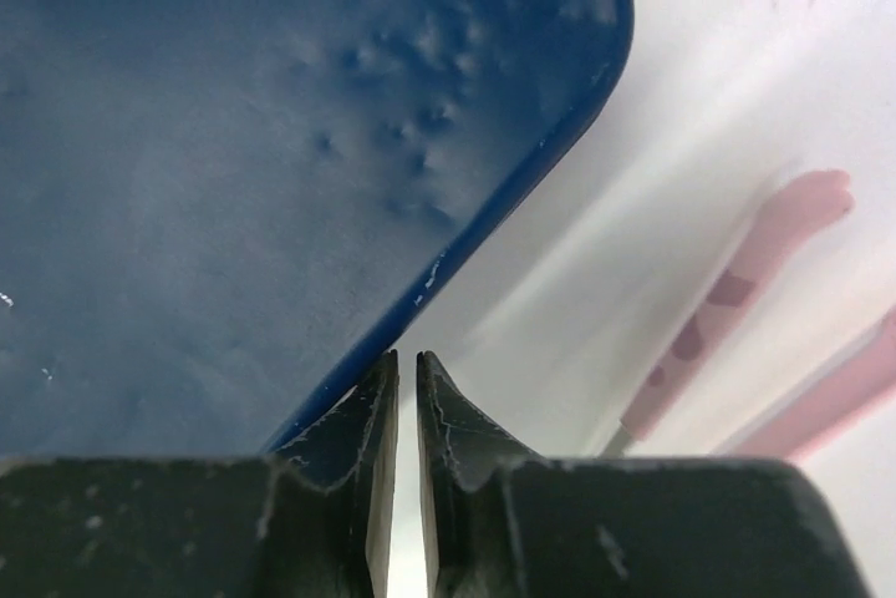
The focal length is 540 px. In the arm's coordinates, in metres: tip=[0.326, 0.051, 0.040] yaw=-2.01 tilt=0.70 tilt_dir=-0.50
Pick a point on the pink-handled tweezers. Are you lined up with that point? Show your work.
Pink-handled tweezers: pixel (810, 204)
Going straight down, the gripper lands at: (401, 333)
Offset right in the image: about 0.120 m
Offset up in the image: about 0.042 m
Image right, in the arm's axes = (cos(yaw), sin(yaw)) = (cos(-2.01), sin(-2.01)) = (-0.425, -0.905)
Image up, in the arm's axes = (-sin(yaw), cos(yaw)) = (0.905, -0.425)
Move = offset right * image right + offset up * image up = 0.120 * (-0.425, -0.905) + 0.042 * (0.905, -0.425) = (-0.013, -0.126) m
New position = tip + move = (0.326, 0.051) + (-0.013, -0.126) = (0.313, -0.075) m
Length of the move = sqrt((-0.013)^2 + (-0.126)^2) = 0.127 m
Lined up (within 0.02 m)? 0.127 >= 0.02, so no
